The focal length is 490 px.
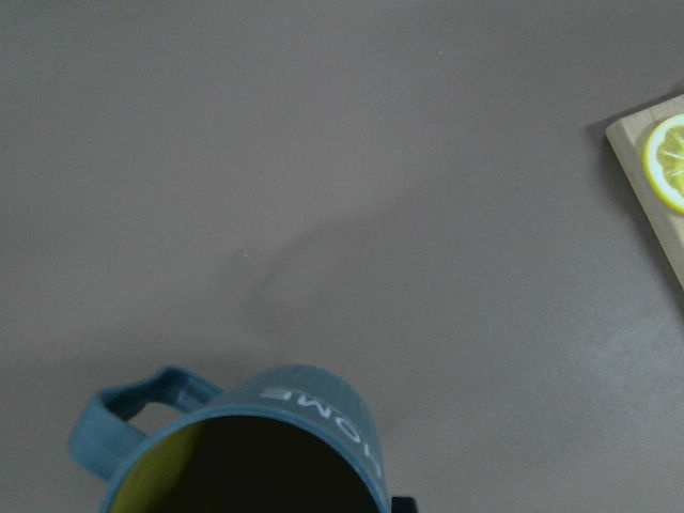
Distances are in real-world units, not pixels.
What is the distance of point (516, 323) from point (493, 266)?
0.034m

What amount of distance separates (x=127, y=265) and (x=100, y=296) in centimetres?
2.2

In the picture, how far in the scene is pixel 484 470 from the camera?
264 mm

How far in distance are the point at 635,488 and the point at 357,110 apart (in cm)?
26.2

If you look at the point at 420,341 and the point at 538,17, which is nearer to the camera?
the point at 420,341

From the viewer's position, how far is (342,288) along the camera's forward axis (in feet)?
0.910

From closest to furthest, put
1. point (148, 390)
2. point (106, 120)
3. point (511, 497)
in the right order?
1. point (148, 390)
2. point (511, 497)
3. point (106, 120)

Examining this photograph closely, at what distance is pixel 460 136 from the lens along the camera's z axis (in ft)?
0.967

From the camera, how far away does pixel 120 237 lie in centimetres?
27.6

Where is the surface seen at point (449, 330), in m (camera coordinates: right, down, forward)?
(0.059, 0.042, 0.276)

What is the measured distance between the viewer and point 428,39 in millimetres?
304

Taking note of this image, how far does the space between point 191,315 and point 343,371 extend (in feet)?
0.290

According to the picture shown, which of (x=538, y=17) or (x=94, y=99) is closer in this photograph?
(x=94, y=99)

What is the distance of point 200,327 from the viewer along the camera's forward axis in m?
0.270

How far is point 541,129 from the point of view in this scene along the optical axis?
11.71 inches

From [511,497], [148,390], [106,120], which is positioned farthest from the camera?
[106,120]

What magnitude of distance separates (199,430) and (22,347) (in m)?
0.171

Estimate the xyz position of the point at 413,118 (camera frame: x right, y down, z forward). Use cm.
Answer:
(4.2, -8.2, 29.5)

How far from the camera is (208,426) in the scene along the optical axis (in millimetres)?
185

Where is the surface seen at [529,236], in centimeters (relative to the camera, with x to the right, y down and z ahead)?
(10.8, -1.1, 28.6)

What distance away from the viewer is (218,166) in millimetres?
285

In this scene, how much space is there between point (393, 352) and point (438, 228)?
0.075m
